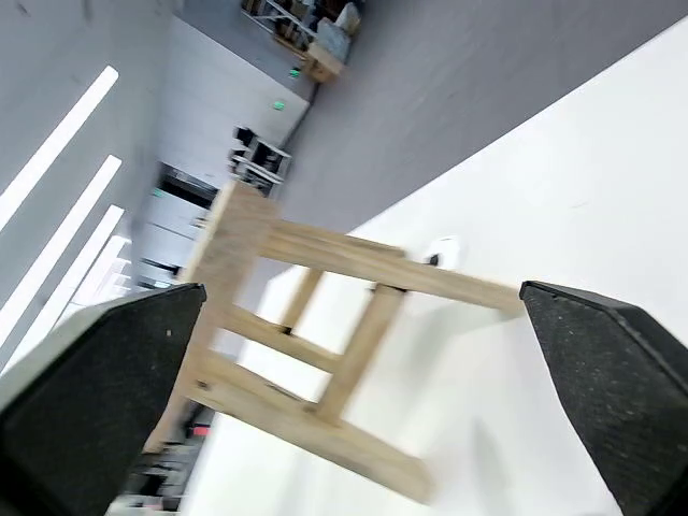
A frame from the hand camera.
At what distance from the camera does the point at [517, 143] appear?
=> Estimated at 33.2 cm.
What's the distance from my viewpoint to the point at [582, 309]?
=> Depth: 7.2 cm.
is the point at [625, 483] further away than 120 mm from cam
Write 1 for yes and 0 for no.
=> 0
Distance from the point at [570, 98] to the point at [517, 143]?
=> roughly 5.5 cm
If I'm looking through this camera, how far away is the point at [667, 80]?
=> Looks like 22.3 cm.
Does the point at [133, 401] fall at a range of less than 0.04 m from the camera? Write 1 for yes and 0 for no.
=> 0
